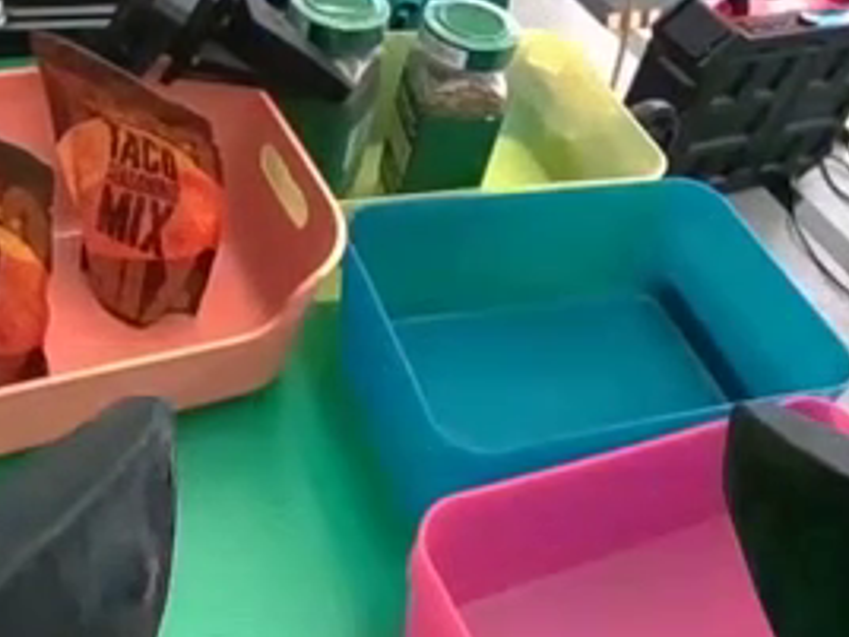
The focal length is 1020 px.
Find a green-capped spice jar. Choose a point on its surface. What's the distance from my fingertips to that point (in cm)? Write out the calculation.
Where the fingertips would meet: at (471, 437), depth ≈ 10.9 cm
Green-capped spice jar: at (441, 134), depth ≈ 48.6 cm
Ahead = object depth − fingertip depth = 48.6 − 10.9 = 37.7 cm
Right of the fingertips ≈ 2.3 cm
Down from the fingertips ≈ -8.0 cm
Straight-line distance = √(ahead² + right² + down²) = √(37.7² + 2.3² + (-8.0)²) = 38.6 cm
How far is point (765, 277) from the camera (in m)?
0.456
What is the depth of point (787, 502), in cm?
9.5
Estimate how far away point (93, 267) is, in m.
0.442
